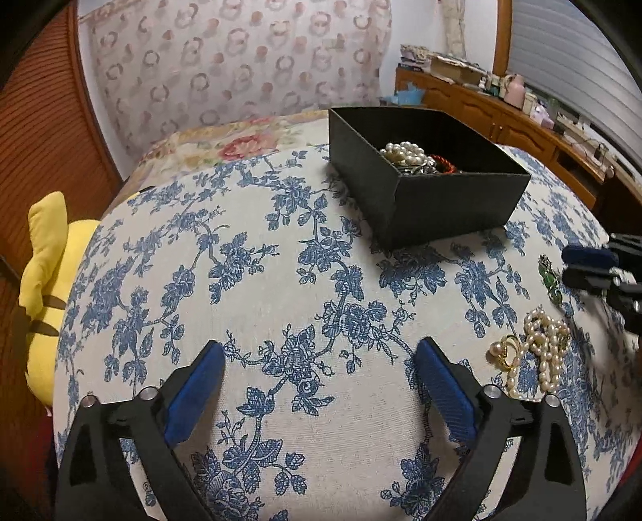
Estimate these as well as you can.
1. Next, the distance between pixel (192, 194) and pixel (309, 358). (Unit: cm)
Around 18.9 cm.
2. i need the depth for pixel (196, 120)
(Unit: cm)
I'd estimate 147.0 cm.
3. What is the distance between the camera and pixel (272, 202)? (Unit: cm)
18.9 cm, roughly.
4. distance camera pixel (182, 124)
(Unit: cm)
Around 144.8 cm.
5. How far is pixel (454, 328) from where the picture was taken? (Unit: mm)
I'd say 121 mm.
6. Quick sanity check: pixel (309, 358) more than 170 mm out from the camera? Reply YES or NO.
NO
